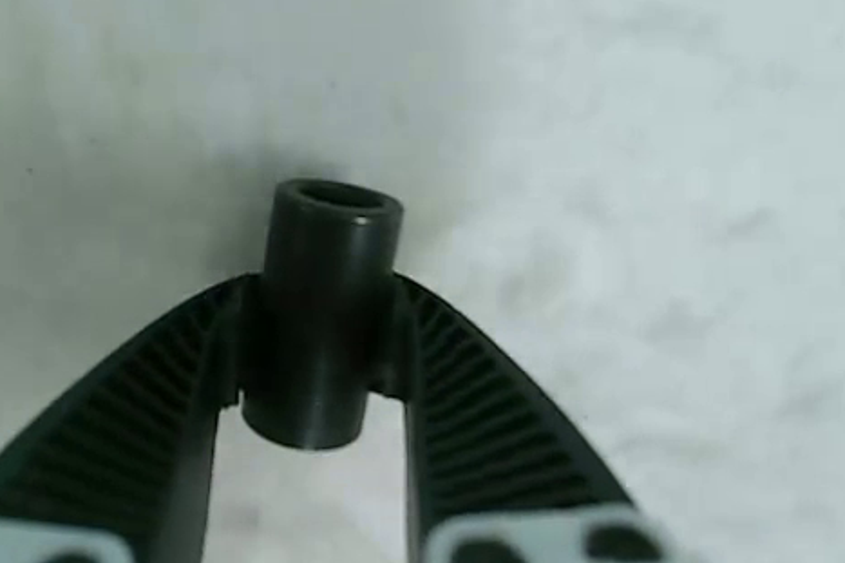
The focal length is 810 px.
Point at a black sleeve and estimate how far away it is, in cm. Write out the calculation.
Pixel: (326, 310)
Edges: (293, 448), (342, 184)
Apparent size = sqrt((342 - 293)^2 + (448 - 184)^2) = 269 px
True size ≈ 4.0 cm
Distance = focal length * true size / apparent size = 810 * 4.0 / 269 = 12.0 cm
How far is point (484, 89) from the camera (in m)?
0.122
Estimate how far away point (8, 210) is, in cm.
13.0
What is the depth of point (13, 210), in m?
0.130
